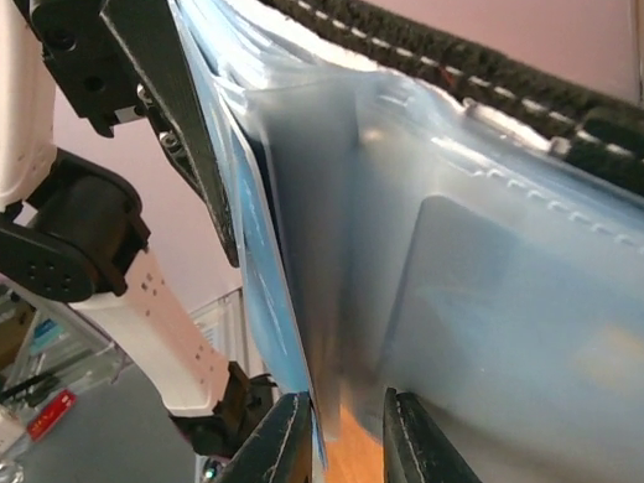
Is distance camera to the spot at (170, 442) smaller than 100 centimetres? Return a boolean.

true

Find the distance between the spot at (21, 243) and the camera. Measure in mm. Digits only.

328

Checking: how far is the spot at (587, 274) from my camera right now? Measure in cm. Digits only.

6.5

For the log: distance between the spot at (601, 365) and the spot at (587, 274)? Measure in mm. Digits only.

18

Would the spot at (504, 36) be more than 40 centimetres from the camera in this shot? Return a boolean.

true

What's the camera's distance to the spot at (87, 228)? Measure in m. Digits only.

0.352

